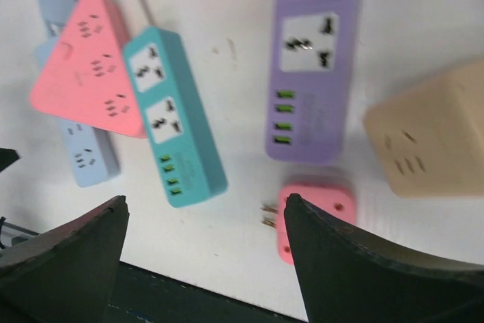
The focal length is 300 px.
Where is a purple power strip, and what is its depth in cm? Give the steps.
Position in the image: (309, 82)
Edge pixels: (269, 77), (350, 83)
Size in pixels = sqrt((350 - 269)**2 + (83 - 77)**2) = 81 px
Physical size ~ 5.3 cm
Distance from the camera = focal length * physical size / size in pixels = 300 * 5.3 / 81 = 19.6 cm
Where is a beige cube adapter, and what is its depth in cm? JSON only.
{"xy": [444, 137], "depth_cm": 14.1}
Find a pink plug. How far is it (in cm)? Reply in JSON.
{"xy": [328, 199], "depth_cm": 21.2}
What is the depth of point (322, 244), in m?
0.10
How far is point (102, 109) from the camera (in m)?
0.29
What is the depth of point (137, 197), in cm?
33.8
